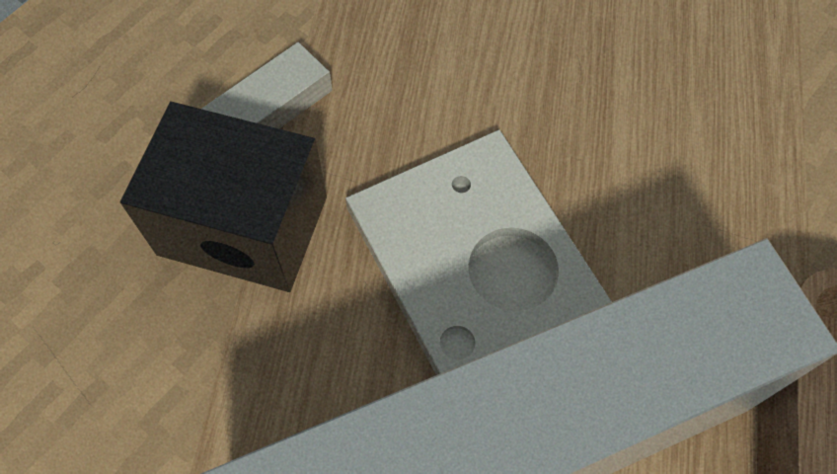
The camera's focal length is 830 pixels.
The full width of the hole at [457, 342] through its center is 18 mm.
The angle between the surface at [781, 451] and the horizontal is 90°.
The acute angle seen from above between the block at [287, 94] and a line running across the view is 42°.
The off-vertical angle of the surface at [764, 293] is 90°.
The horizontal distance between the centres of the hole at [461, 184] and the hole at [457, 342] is 90 mm.
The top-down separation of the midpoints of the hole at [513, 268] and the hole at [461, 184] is 56 mm.
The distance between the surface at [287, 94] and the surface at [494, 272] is 154 mm.
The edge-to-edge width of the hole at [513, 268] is 47 mm.
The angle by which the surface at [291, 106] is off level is 89°.
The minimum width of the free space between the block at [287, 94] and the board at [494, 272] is 66 mm.
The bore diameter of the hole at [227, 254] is 28 mm.
